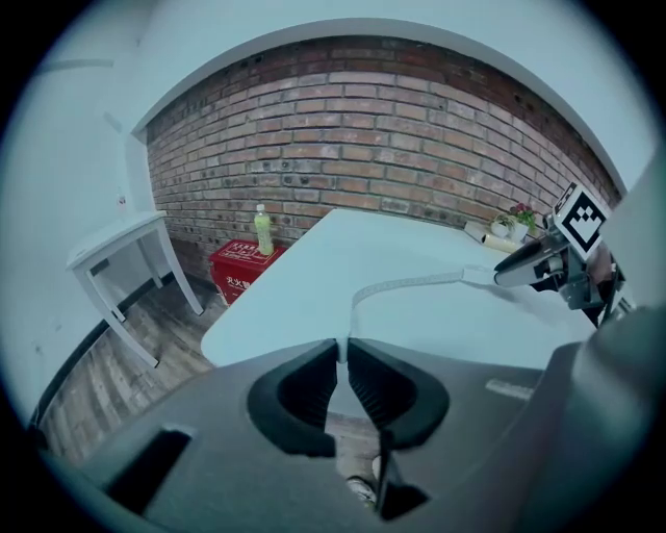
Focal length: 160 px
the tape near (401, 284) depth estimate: 23 centimetres
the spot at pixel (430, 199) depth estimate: 51 centimetres
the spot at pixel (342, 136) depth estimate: 47 centimetres
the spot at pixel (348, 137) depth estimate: 47 centimetres
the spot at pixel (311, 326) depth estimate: 16 centimetres
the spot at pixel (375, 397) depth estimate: 8 centimetres
